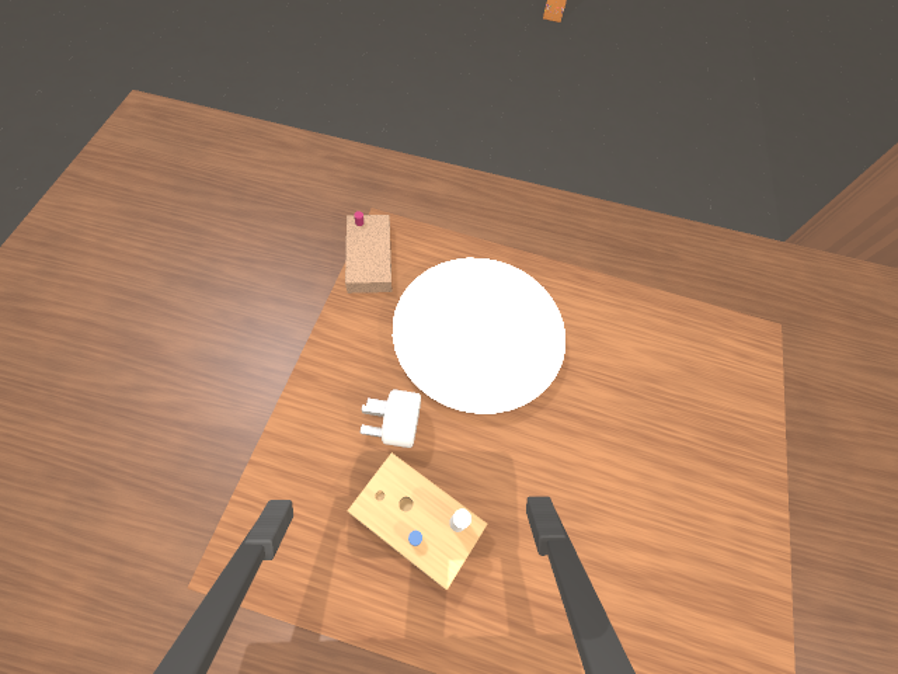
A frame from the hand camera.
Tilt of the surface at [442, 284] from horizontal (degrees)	19°
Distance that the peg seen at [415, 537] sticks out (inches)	0.5 inches
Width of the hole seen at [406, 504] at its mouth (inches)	0.4 inches
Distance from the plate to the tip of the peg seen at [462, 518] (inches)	1.2 inches
